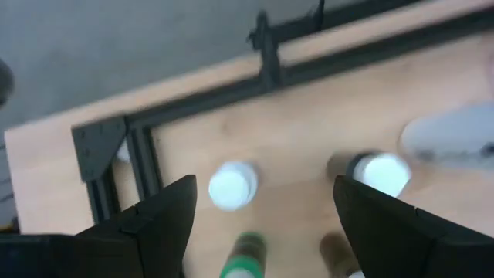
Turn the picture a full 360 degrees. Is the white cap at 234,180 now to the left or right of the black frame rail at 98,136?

Right.

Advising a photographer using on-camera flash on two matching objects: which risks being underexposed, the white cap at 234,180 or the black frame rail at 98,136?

The black frame rail.

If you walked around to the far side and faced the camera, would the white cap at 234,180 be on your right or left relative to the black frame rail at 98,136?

Left.

